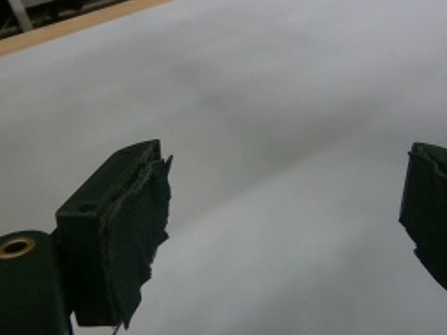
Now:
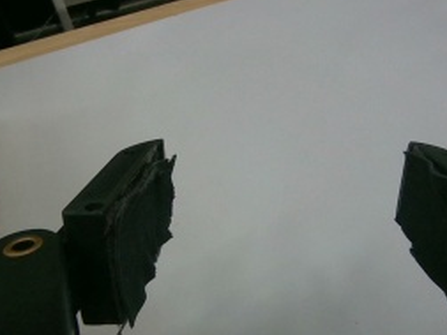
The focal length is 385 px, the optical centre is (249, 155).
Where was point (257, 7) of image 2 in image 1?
[216, 3]
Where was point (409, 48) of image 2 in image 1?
[370, 40]
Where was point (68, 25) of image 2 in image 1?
[27, 27]
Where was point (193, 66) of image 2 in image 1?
[150, 66]
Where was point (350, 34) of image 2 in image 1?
[312, 27]
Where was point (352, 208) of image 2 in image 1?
[315, 210]
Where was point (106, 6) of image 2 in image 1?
[68, 6]
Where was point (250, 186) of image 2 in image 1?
[209, 191]
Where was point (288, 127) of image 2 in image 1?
[249, 127]
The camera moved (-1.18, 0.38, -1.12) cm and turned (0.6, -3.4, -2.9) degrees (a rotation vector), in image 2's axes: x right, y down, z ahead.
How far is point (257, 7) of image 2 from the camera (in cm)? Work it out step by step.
Match in image 1: (216, 3)
Lens distortion: small
With the camera's turn undone = (216, 3) rotated by (-0.6, 3.4, 2.9) degrees = (247, 7)
Disparity in x = 247 - 257 = -10 px
Pixels from centre = 247 - 249 = -2 px
Depth = (focal length * move right - pixels from centre * move ahead) / disparity = (385 * (-1.18) - (-2) * (-1.12)) / (-10) = (-454.3 - 2.24) / (-10) = -456.54 / (-10) = 45.7 cm
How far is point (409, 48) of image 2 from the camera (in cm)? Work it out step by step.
Match in image 1: (370, 40)
Lens distortion: small
With the camera's turn undone = (370, 40) rotated by (-0.6, 3.4, 2.9) degrees = (401, 49)
Disparity in x = 401 - 409 = -8 px, too small to triangulate
Depth ~ 35.9 cm
